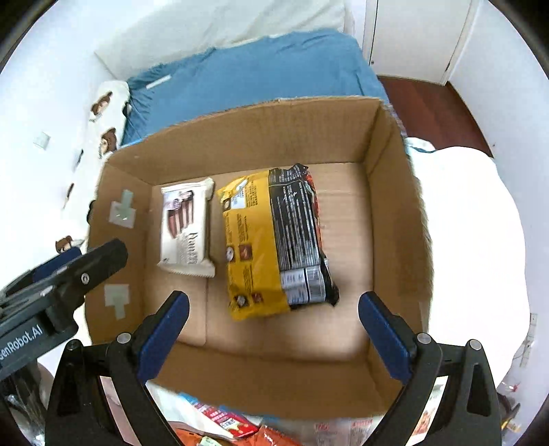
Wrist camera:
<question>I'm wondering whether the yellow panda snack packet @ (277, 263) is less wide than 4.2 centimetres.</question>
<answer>no</answer>
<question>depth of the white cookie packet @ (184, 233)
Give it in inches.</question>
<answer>9.0</answer>
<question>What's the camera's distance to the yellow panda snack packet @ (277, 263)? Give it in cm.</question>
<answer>19.1</answer>
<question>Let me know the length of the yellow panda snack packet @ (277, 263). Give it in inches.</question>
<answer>5.5</answer>
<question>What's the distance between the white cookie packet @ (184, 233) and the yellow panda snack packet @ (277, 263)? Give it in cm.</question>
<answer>11.4</answer>
